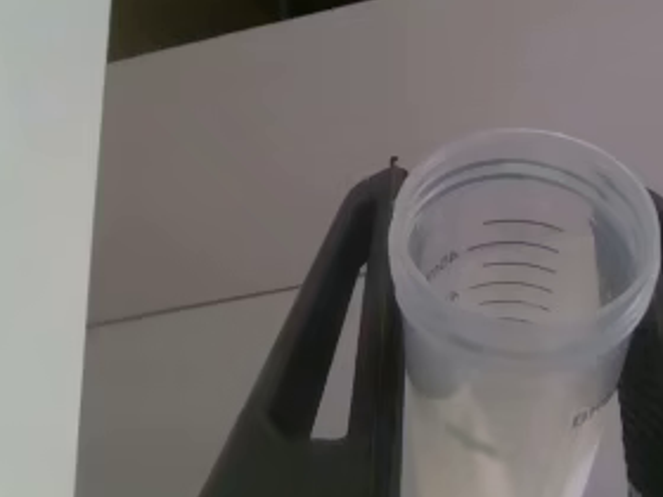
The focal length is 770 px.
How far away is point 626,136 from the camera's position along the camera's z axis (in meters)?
1.067

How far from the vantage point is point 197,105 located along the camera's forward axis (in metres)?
1.199

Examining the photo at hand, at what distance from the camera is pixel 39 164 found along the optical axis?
386 millimetres

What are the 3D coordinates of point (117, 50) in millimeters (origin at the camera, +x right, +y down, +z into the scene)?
(-556, -525, 2121)

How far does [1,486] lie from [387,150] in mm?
885

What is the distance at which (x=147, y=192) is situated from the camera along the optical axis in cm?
123.9

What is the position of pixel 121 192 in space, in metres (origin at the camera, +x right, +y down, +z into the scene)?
(-0.318, -0.087, 1.249)

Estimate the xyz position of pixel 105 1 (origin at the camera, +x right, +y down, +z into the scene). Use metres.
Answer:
(-0.133, -0.149, 0.480)

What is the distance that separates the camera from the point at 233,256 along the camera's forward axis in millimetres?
1223

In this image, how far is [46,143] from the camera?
1.301ft

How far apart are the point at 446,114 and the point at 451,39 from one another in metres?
0.109

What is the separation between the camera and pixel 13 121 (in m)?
0.375

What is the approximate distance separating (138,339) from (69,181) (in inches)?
34.66

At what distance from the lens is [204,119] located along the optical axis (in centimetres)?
119.9

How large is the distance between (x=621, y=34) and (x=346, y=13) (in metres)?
0.398

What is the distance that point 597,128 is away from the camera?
1073mm

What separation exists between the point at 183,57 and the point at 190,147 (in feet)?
0.442
